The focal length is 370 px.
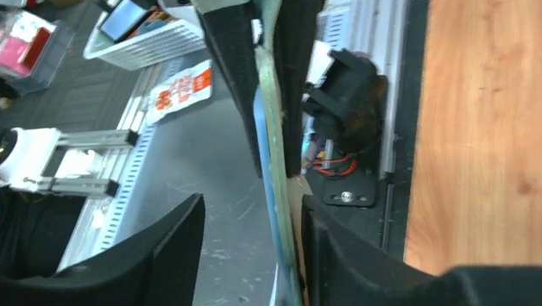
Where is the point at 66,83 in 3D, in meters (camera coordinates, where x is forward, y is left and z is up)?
(2.959, 1.648, 0.562)

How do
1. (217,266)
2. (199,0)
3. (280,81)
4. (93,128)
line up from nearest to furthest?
(199,0), (280,81), (217,266), (93,128)

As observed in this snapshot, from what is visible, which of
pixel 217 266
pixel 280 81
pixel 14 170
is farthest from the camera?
pixel 14 170

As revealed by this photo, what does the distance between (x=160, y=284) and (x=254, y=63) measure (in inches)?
3.06

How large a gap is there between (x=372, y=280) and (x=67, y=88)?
329.9cm

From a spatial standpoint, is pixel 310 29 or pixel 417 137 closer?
pixel 310 29

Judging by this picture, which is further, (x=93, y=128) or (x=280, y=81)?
(x=93, y=128)

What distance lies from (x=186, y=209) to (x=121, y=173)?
0.66 meters

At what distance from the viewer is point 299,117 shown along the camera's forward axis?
5.73 inches

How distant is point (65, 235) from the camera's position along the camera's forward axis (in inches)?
32.26

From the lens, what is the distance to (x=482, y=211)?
402 millimetres

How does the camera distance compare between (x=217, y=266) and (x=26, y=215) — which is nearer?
(x=217, y=266)

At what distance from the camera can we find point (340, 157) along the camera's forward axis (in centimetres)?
50.4

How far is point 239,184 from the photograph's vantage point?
22.67 inches

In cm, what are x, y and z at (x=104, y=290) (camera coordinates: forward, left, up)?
(6.1, 2.7, -2.3)

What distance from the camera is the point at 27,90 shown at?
321.0cm

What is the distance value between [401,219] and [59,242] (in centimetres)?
74.5

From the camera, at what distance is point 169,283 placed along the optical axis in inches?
3.87

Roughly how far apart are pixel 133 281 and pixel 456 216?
0.41m

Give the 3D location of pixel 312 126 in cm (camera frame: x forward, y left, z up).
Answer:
(43.7, -4.9, 3.1)

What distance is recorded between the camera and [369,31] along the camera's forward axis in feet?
1.95

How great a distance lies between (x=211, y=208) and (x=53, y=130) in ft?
1.71

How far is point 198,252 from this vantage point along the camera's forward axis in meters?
0.14
